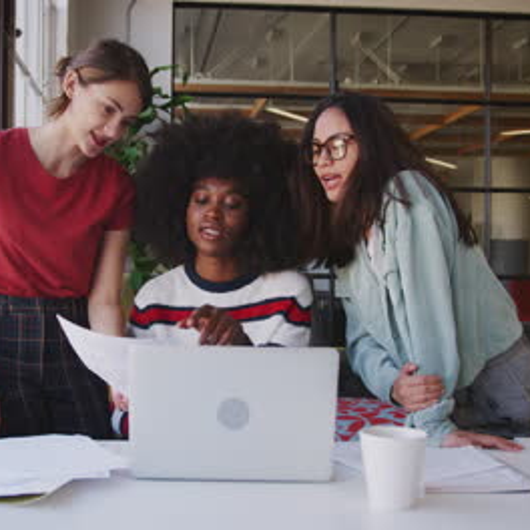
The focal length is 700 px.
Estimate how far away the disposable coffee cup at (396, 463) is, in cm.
98.0
